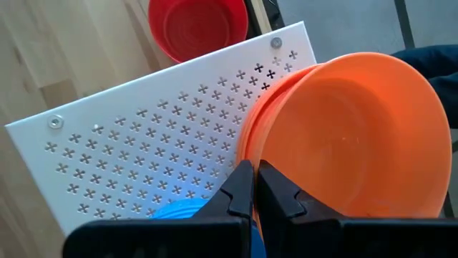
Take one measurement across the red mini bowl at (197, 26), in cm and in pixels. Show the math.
Actual span ≈ 12.4 cm
Opposite edges: (151, 31), (247, 31)
Apparent span = 247 − 151 = 96 px
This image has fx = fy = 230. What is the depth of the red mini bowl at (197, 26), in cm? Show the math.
Depth = focal length × actual span ÷ apparent span = 230 × 12.4 ÷ 96 = 29.7 cm
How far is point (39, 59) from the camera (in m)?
0.284
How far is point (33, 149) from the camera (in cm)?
15.7
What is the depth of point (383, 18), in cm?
130.6
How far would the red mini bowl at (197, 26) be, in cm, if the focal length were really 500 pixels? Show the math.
Depth = focal length × actual span ÷ apparent span = 500 × 12.4 ÷ 96 = 64.6 cm
